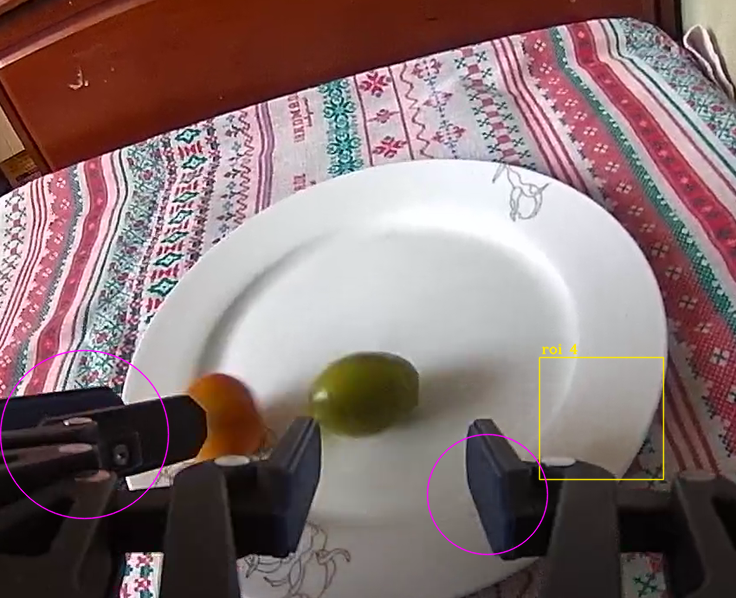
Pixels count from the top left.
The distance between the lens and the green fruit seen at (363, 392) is 20.4 centimeters.
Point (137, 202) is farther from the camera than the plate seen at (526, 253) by 12.0 centimeters.
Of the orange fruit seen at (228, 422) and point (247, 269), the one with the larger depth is point (247, 269).
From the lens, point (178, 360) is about 25.6 centimeters away.
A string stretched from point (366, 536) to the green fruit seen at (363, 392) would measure 4.6 centimeters.
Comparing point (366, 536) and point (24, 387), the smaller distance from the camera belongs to point (366, 536).
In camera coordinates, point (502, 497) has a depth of 9.8 centimeters.
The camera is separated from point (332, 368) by 21.0 centimeters.
